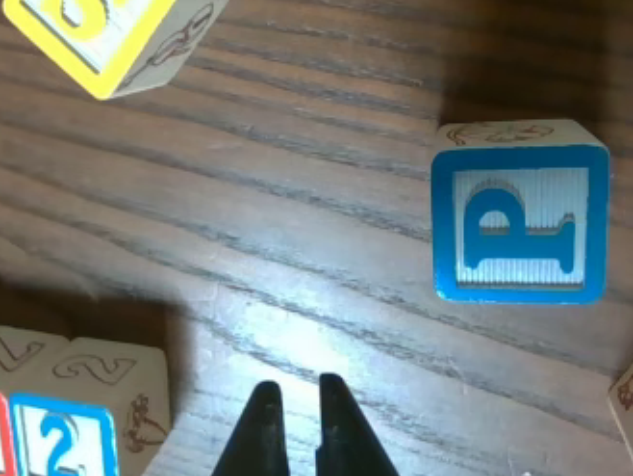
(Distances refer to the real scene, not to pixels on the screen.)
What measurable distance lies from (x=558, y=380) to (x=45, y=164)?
0.142m

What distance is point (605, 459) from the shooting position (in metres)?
0.158

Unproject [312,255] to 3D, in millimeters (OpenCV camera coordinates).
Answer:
(-1, 4, 156)

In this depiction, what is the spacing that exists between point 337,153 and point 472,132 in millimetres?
33

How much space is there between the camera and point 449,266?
4.68 inches

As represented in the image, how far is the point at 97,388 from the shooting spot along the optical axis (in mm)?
156

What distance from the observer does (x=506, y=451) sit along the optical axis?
0.535ft

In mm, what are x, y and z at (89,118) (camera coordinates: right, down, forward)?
(-59, -31, 157)

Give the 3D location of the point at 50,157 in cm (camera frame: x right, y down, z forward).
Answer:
(-7.2, -2.2, 16.3)

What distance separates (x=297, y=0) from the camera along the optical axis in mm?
137

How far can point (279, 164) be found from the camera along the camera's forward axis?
151 millimetres

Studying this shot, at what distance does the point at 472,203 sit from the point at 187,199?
76 millimetres

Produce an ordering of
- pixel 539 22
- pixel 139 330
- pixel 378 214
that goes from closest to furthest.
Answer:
pixel 539 22
pixel 378 214
pixel 139 330

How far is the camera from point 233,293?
16.5 centimetres

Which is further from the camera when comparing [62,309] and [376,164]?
[62,309]

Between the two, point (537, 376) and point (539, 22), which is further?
point (537, 376)

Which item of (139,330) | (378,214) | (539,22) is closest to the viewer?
(539,22)

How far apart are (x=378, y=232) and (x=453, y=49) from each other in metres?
0.045

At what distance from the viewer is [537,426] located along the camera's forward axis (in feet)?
0.522

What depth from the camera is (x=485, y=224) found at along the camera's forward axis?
0.377 feet

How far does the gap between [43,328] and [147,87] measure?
86 mm

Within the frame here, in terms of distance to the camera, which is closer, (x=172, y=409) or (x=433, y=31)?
(x=433, y=31)

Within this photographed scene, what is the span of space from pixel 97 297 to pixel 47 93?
5.8 centimetres
